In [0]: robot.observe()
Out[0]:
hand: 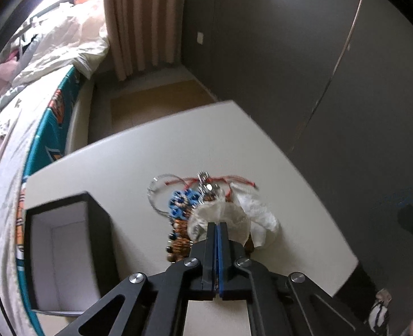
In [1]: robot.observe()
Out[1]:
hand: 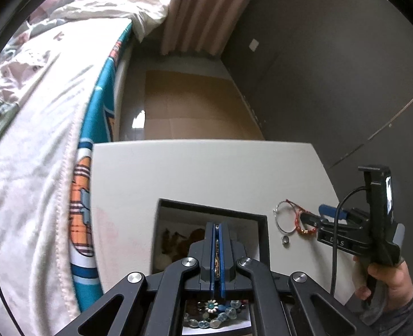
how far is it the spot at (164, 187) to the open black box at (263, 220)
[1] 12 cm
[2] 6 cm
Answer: [1]
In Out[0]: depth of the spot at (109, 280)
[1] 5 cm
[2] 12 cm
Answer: [2]
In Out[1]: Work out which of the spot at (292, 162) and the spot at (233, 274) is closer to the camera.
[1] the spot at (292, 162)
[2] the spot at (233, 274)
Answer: [2]
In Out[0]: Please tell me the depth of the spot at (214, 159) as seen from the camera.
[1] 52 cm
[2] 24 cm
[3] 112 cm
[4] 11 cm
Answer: [2]
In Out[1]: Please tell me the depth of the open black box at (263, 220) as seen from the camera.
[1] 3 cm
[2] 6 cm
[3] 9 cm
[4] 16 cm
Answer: [4]
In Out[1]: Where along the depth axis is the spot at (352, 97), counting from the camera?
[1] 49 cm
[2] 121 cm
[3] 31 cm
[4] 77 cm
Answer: [1]
